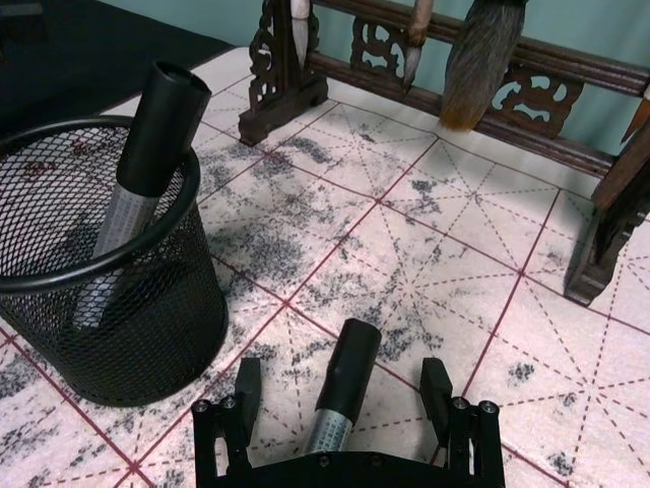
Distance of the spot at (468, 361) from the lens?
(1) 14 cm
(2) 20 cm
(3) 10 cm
(2)
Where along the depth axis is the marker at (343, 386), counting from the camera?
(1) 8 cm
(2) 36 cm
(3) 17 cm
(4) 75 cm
(3)
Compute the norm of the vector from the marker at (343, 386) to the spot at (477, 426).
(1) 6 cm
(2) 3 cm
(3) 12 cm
(1)
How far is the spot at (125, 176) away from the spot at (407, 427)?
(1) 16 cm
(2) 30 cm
(1)
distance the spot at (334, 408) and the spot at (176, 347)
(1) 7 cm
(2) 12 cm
(1)
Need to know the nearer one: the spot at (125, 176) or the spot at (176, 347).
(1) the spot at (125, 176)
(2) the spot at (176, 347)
(1)
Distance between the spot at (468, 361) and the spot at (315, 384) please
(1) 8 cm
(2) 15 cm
(1)
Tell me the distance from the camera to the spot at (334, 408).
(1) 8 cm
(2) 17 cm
(2)
